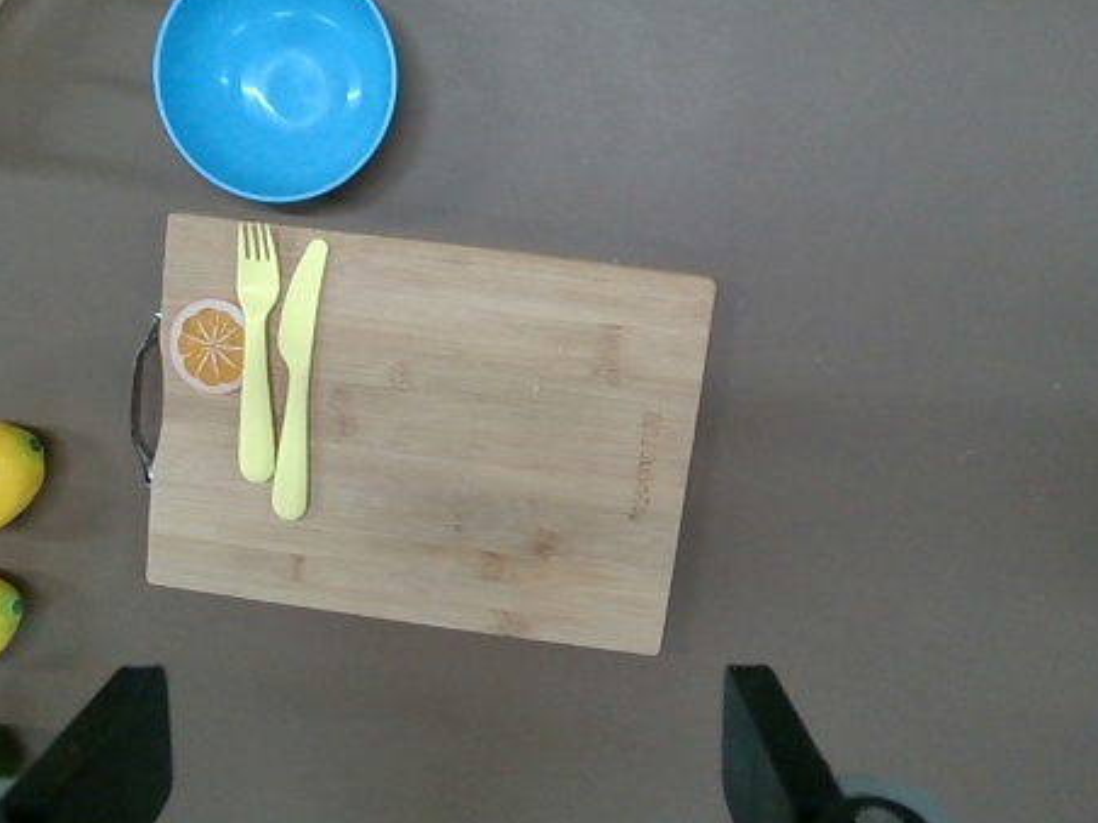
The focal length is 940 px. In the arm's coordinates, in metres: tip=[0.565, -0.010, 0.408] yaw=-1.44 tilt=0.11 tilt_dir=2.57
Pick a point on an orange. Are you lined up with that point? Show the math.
Orange: at (205, 331)
Going straight down, the gripper lands at: (540, 317)
Offset right in the image ≈ -0.205 m
Offset up in the image ≈ -0.006 m
Image right, in the arm's axes = (cos(yaw), sin(yaw)) = (cos(-1.44), sin(-1.44)) = (0.130, -0.991)
Image up, in the arm's axes = (-sin(yaw), cos(yaw)) = (0.991, 0.130)
Move = offset right * image right + offset up * image up = -0.205 * (0.130, -0.991) + (-0.006) * (0.991, 0.130) = (-0.033, 0.202) m
Target = tip + move = (0.565, -0.010) + (-0.033, 0.202) = (0.532, 0.192) m
Length of the move = sqrt((-0.033)^2 + 0.202^2) = 0.205 m
Lined up (within 0.02 m)? 0.205 >= 0.02, so no
